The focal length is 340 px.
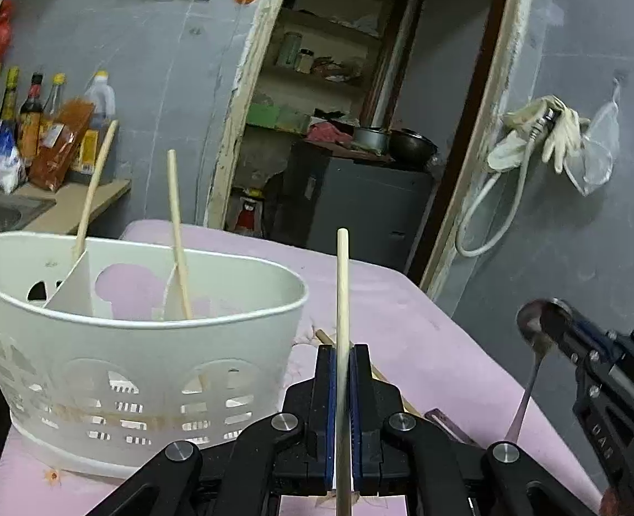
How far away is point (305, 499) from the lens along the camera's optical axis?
0.172 metres

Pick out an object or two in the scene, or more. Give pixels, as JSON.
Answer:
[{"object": "chopstick", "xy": [343, 293]}]

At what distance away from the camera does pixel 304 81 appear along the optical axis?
1.922 meters

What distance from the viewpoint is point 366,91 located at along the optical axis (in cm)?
197.4

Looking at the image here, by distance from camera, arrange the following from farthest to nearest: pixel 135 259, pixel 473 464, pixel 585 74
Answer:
pixel 585 74
pixel 135 259
pixel 473 464

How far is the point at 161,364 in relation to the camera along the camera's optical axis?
12.5cm

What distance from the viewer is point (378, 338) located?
37.7 cm

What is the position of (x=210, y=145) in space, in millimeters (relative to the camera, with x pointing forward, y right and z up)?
(748, -255, 265)

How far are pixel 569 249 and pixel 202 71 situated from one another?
1005mm

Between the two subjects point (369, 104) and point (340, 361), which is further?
point (369, 104)

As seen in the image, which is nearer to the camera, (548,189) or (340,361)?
(340,361)

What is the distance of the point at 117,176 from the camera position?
2.309ft

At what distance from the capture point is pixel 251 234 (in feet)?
5.864

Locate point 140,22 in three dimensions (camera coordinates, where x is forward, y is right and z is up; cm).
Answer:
(56.5, -41.7, 54.4)

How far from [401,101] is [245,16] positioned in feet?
4.421

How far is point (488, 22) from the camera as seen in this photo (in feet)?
2.772

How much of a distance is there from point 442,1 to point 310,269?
184.1 cm

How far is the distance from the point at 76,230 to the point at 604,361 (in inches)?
24.70
